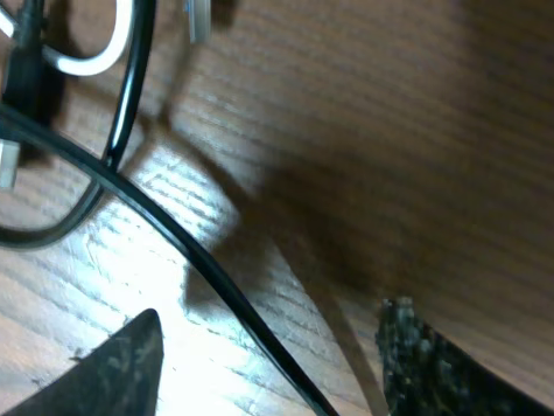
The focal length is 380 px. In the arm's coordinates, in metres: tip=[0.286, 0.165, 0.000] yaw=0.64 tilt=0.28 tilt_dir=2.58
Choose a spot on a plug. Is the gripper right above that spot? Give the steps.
Plug: at (20, 88)
Where the gripper would land: (263, 331)
Error right in the picture: about -0.060 m
Error up in the picture: about 0.063 m
Picture right, in the arm's axes = (cos(yaw), sin(yaw)) = (cos(0.64), sin(0.64)) = (0.802, 0.597)
Picture up, in the arm's axes = (-sin(yaw), cos(yaw)) = (-0.597, 0.802)
Move = error right * picture right + error up * picture up = -0.060 * (0.802, 0.597) + 0.063 * (-0.597, 0.802) = (-0.086, 0.015) m
Goal = tip + move = (0.286, 0.165) + (-0.086, 0.015) = (0.200, 0.180) m
Length of the move = sqrt((-0.086)^2 + 0.015^2) = 0.087 m
Lined up (within 0.02 m)? 0.087 >= 0.02, so no
